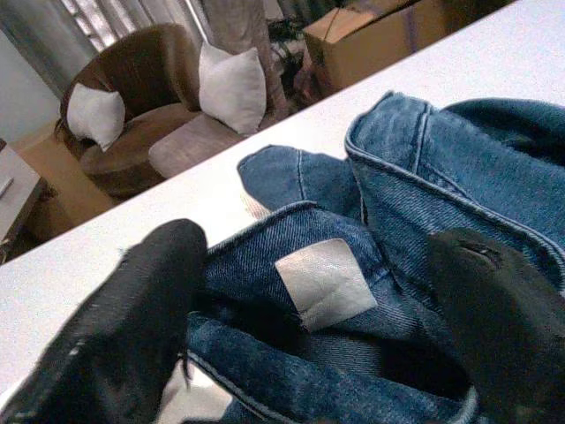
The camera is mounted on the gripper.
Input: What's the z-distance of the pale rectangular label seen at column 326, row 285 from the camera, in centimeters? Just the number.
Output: 12.3
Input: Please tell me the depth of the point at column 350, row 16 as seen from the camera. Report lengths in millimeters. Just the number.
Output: 996
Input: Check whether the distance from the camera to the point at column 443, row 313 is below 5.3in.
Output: Yes
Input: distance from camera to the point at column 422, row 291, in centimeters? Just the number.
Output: 11.7
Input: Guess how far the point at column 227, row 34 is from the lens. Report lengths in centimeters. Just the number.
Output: 106.3
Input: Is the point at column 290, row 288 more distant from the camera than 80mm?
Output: Yes
